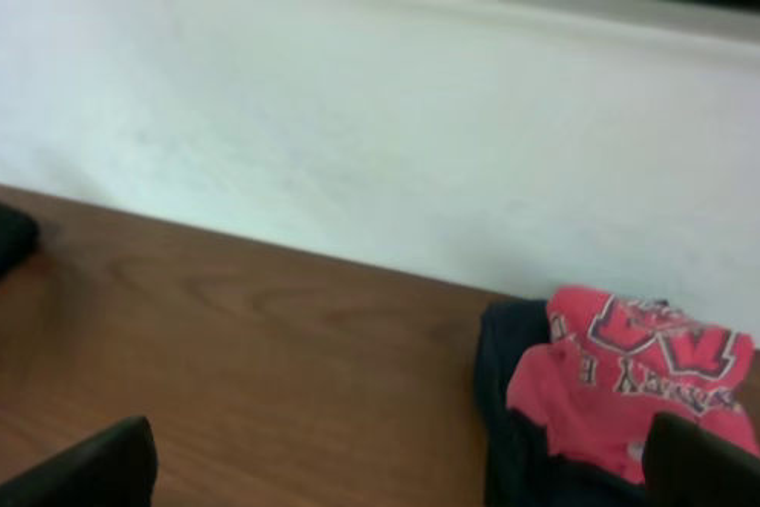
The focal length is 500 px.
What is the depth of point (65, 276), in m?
0.66
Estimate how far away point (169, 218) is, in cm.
73.6
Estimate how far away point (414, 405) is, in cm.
57.5
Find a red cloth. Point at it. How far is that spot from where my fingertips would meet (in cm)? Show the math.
Where the fingertips would meet: at (394, 456), depth ≈ 9.5 cm
Red cloth: at (633, 362), depth ≈ 49.9 cm
Ahead = object depth − fingertip depth = 49.9 − 9.5 = 40.4 cm
Right of the fingertips ≈ 24.0 cm
Down from the fingertips ≈ 5.5 cm
Straight-line distance = √(ahead² + right² + down²) = √(40.4² + 24.0² + 5.5²) = 47.3 cm
